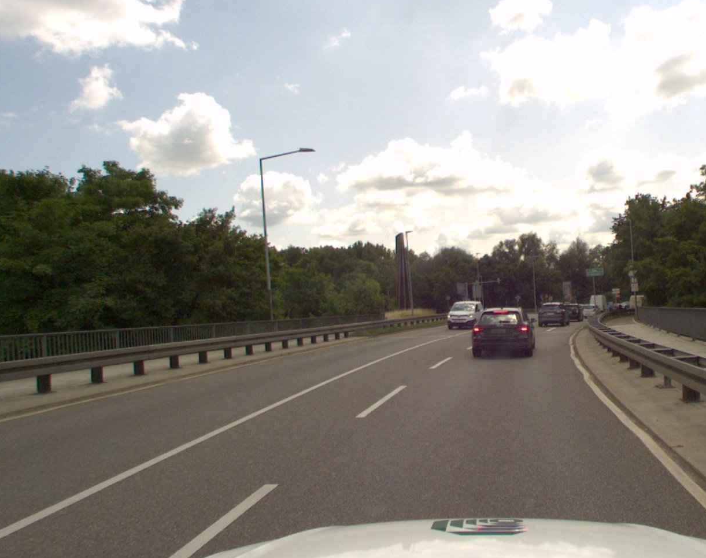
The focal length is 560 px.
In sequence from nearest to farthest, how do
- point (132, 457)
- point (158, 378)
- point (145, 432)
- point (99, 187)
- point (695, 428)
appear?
point (695, 428), point (132, 457), point (145, 432), point (158, 378), point (99, 187)

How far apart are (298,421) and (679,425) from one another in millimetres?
4882

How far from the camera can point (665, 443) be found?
525 cm

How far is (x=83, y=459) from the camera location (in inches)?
254

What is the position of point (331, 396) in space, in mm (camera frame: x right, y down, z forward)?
(-304, 2023, 9879)

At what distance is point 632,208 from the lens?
4923 cm

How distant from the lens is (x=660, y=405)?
22.5ft

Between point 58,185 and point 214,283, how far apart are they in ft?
28.3

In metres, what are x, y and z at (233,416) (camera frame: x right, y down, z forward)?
(-1.59, 1.93, 8.31)

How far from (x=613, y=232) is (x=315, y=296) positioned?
1548 inches

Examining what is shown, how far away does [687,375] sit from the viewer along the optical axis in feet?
20.1

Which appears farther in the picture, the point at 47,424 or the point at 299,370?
the point at 299,370

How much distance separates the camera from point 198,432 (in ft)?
24.5

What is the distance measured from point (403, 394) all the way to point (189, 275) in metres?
21.1

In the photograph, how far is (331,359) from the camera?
17.2 meters

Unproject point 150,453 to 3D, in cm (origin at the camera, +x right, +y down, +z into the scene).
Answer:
(-209, 187, 653)

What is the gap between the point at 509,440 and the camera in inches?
234

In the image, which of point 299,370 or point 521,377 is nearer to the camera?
point 521,377

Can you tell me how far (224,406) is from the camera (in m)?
9.55

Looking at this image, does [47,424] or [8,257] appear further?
[8,257]

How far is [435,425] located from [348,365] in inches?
336

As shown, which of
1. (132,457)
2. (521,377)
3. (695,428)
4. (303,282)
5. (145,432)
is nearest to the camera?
(695,428)

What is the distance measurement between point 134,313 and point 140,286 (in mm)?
1104
